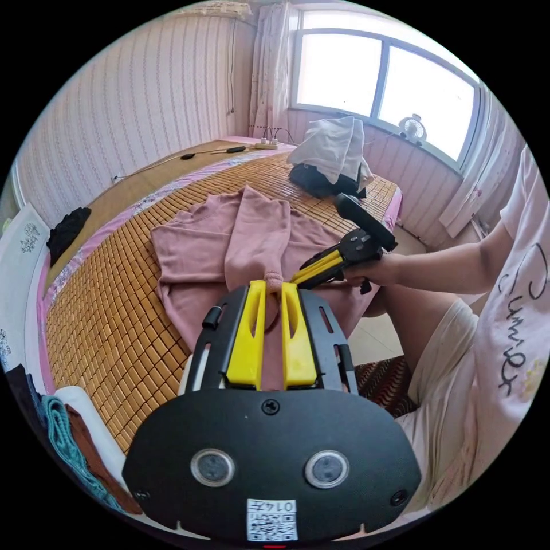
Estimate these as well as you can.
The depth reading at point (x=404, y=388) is 11 inches.
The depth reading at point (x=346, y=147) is 21 inches.
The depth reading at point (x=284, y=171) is 32 inches.
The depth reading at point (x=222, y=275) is 15 inches.
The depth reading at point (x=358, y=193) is 26 inches.
